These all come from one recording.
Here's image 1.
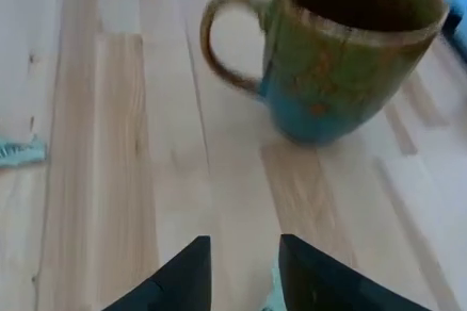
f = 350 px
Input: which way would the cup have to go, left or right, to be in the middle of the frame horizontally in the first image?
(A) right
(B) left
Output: (B) left
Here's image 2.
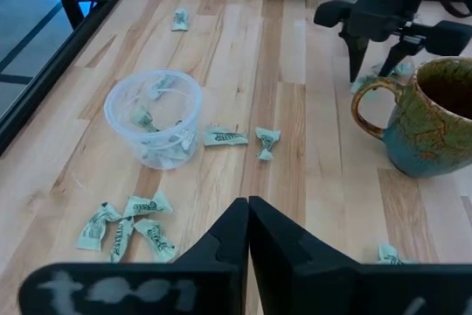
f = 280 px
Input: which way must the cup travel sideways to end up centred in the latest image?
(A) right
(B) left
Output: (A) right
